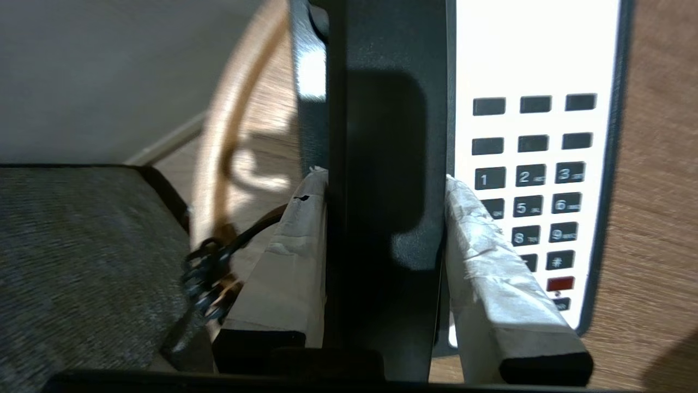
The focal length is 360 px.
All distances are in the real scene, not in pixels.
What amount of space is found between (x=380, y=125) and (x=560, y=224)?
0.142 metres

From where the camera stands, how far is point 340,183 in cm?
9.5

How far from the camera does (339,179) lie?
95 mm

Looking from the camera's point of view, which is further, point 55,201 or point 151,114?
point 151,114

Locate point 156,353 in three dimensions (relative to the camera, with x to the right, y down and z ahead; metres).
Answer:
(-0.252, 0.197, 0.445)

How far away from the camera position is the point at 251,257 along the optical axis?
21.0 cm

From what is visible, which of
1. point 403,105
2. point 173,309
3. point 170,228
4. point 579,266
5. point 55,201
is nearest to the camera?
point 403,105

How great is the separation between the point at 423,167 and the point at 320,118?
8.1 cm

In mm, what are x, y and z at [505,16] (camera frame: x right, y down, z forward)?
(71, -85, 164)

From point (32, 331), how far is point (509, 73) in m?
0.386

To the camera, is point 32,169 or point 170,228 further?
point 170,228

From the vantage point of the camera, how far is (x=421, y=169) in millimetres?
94

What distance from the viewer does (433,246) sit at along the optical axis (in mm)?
96

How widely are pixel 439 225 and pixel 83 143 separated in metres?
0.545

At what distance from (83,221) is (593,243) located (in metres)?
0.510

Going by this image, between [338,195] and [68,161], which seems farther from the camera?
[68,161]

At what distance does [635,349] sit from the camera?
0.819ft

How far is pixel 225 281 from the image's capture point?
0.658 feet

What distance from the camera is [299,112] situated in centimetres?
16.3

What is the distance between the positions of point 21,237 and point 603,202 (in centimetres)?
46.2

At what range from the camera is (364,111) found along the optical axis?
0.093 m

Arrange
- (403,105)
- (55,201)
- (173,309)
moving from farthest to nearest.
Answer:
(173,309), (55,201), (403,105)

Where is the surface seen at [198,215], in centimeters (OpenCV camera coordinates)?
(-8.6, 0.9, 19.6)
